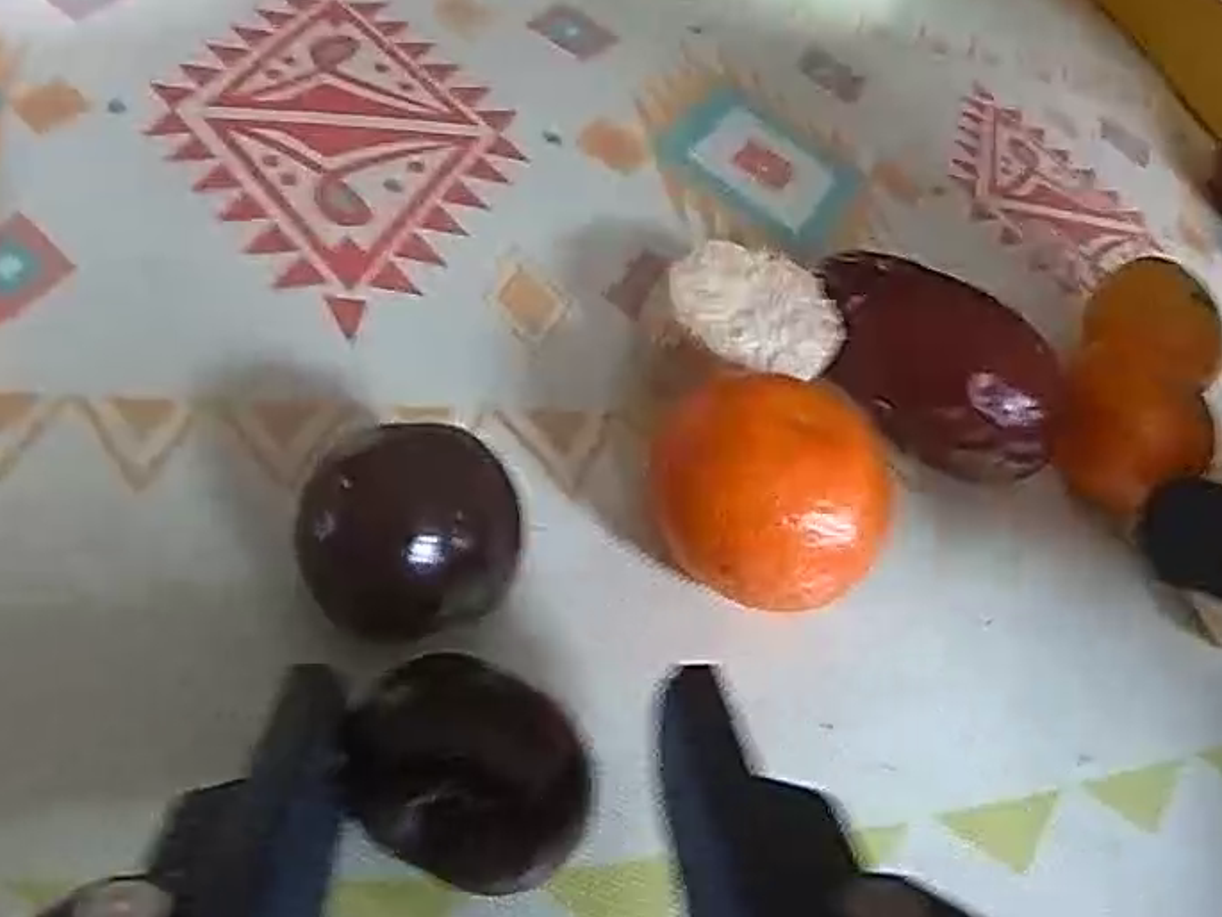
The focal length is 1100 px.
<question>narrower than 0.08 metres, the orange at (771, 491)? Reply YES or NO.</question>
<answer>YES</answer>
<question>Not the length, the width: how wide is the dark round fruit at (464, 766) in m?</question>
<answer>The dark round fruit at (464, 766): about 0.028 metres.</answer>
<question>checking depth order, the dark round fruit at (464, 766) or the orange at (771, 491) nearer the camera?</question>
<answer>The nearer one is the dark round fruit.</answer>
